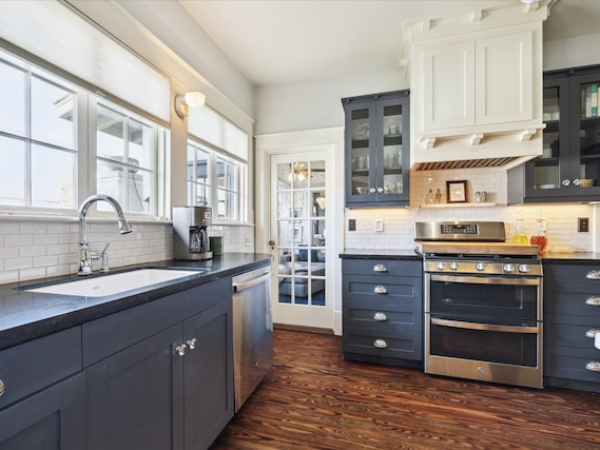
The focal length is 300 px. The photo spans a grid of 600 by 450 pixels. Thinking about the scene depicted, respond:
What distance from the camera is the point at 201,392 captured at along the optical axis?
55.2 inches

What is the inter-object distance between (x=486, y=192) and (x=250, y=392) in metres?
2.68

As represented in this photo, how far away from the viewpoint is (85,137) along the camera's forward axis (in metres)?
1.61

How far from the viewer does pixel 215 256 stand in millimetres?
2357

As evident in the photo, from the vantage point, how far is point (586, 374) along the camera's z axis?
2195 millimetres

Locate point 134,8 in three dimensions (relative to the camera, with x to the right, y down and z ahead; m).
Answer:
(-1.02, -1.33, 1.83)

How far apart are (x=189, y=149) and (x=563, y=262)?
3.03 metres

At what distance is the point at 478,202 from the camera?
286cm

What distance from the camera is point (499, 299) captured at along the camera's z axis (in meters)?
2.32

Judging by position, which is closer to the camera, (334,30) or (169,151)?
(169,151)

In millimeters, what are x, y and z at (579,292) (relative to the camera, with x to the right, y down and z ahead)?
(2004, 485, 2224)

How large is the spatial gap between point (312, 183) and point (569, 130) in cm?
225

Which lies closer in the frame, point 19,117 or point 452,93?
point 19,117

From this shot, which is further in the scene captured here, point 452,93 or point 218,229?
point 218,229

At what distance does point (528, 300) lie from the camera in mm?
2266

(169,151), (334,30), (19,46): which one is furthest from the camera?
(334,30)

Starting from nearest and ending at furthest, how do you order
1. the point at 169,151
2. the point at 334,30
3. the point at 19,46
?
the point at 19,46 < the point at 169,151 < the point at 334,30

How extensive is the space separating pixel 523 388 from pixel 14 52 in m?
3.60

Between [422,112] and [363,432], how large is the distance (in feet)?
7.57

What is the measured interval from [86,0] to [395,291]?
2743 mm

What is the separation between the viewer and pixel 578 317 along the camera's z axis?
222 centimetres

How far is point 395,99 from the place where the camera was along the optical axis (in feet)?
9.23

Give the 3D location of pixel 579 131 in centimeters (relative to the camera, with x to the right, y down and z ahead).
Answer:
(219, -74, 243)
